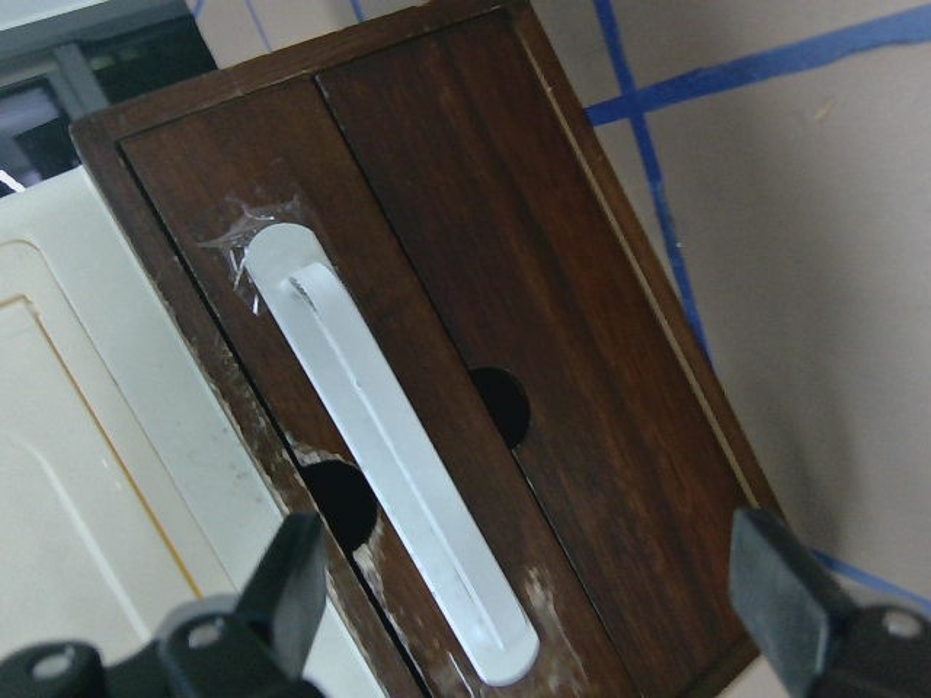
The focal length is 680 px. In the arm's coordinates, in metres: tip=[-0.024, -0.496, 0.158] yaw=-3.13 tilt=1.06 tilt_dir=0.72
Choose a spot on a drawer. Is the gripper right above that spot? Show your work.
Drawer: pixel (582, 278)
Spot straight below the gripper: (921, 241)
Error right in the picture ≈ -0.107 m
Error up in the picture ≈ -0.064 m
Picture right, in the arm's axes = (cos(yaw), sin(yaw)) = (cos(-3.13), sin(-3.13)) = (-1.000, -0.012)
Picture up, in the arm's axes = (-sin(yaw), cos(yaw)) = (0.012, -1.000)
Move = error right * picture right + error up * picture up = -0.107 * (-1.000, -0.012) + (-0.064) * (0.012, -1.000) = (0.106, 0.065) m
New position = tip + move = (-0.024, -0.496) + (0.106, 0.065) = (0.082, -0.431) m
Length of the move = sqrt(0.106^2 + 0.065^2) = 0.124 m
Lined up (within 0.02 m)? 0.124 >= 0.02, so no
